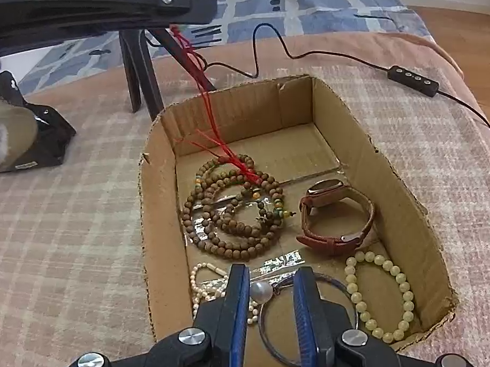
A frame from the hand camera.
Q: The leather-strap watch @ (x=330, y=191) or the cardboard box @ (x=294, y=126): which one is farther away from the camera?
A: The cardboard box.
Q: Is the leather-strap watch @ (x=330, y=191) more than 3.6 centimeters wide, edge to edge? (yes/no)
A: Yes.
